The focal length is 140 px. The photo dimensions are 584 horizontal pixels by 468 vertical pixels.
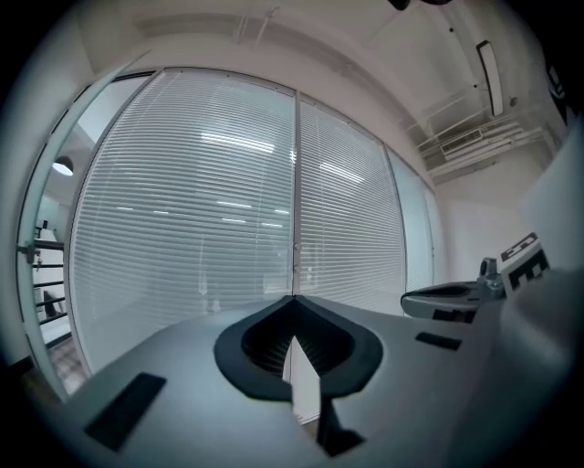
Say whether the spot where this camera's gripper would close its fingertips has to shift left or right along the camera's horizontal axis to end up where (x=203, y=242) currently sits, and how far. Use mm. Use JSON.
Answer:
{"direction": "left", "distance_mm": 328}

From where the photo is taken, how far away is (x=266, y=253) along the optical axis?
0.53 meters

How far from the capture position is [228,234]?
48.1cm

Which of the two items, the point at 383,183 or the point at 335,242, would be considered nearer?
the point at 335,242

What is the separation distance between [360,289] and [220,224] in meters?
0.77

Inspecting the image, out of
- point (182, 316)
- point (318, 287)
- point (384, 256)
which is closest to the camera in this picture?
point (182, 316)

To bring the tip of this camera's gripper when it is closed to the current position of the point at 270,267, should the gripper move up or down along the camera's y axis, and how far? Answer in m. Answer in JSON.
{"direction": "down", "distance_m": 0.085}

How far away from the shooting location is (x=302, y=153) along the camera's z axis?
2.243ft

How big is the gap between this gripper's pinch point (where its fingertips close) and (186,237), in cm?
49.4

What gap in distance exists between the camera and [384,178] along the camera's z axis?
1.00 metres

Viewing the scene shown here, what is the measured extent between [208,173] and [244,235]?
0.959 feet

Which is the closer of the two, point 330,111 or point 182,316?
point 182,316

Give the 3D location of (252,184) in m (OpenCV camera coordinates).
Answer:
(-0.174, -0.202, 0.547)

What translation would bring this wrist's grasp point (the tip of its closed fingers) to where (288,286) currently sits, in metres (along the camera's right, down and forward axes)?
(-0.028, 0.170, 0.432)

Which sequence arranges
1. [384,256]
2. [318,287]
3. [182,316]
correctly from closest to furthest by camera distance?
[182,316] < [318,287] < [384,256]

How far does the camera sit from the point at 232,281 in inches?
18.06

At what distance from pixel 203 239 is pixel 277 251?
28.3cm

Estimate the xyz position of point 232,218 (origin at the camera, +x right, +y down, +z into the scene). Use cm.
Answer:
(-23.4, -5.4, 49.6)

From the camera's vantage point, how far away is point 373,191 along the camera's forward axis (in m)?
0.89

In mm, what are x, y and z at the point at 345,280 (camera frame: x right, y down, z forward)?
(265, 246, 661)

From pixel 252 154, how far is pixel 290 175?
205 mm

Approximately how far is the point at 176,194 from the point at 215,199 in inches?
6.11

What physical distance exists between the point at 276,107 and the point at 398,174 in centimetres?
124.5

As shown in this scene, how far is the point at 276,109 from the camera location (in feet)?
2.19

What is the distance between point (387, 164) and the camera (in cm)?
109.0

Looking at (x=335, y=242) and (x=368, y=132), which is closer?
(x=335, y=242)

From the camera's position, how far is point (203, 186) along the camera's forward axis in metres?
0.46
